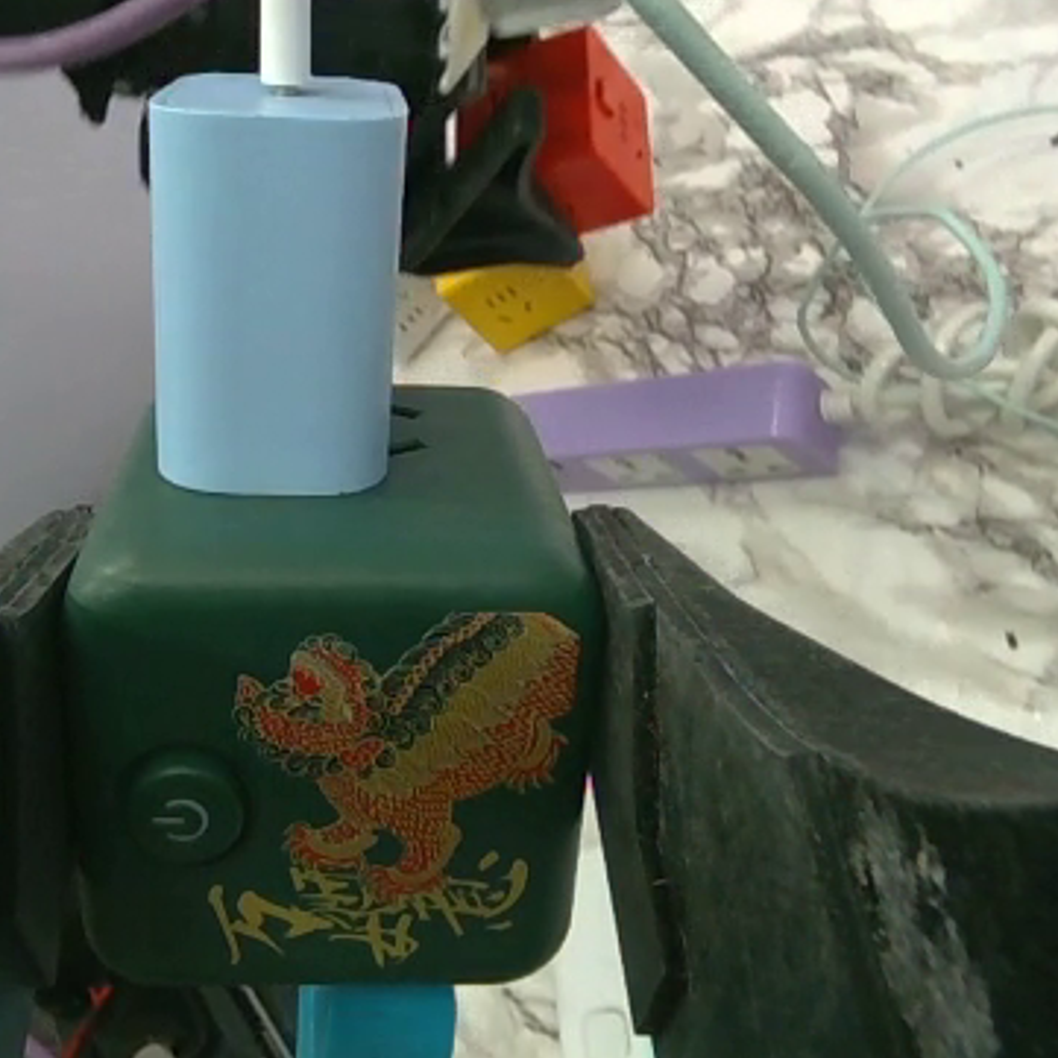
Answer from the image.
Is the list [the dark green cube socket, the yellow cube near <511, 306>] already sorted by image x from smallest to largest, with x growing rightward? Yes
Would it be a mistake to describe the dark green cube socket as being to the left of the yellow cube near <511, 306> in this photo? No
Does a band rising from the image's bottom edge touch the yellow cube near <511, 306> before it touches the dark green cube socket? No
